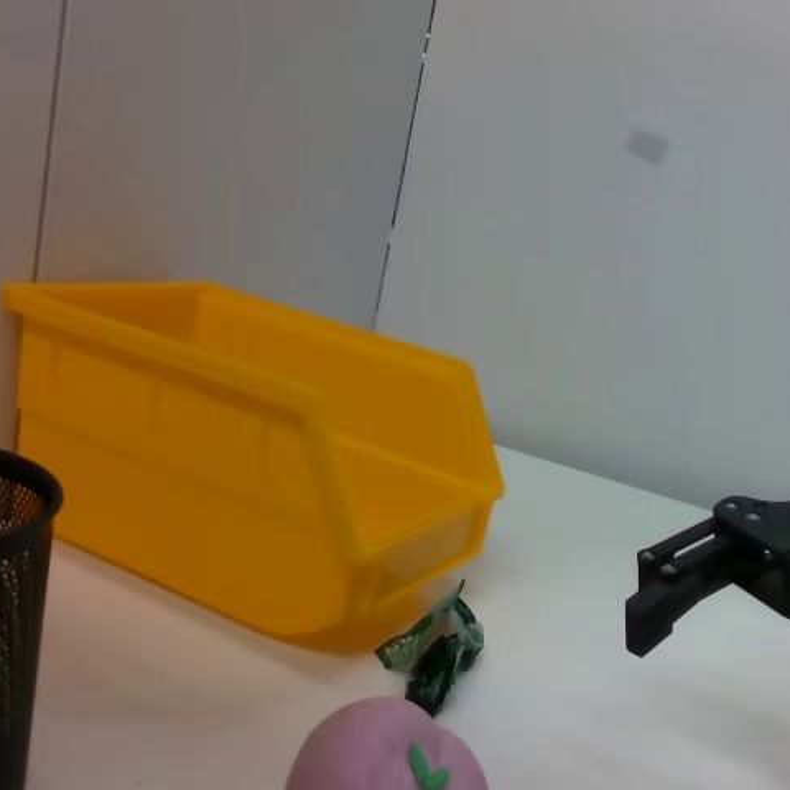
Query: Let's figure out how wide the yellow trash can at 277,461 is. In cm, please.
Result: around 23.6 cm
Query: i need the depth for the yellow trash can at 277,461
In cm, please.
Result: around 42.0 cm
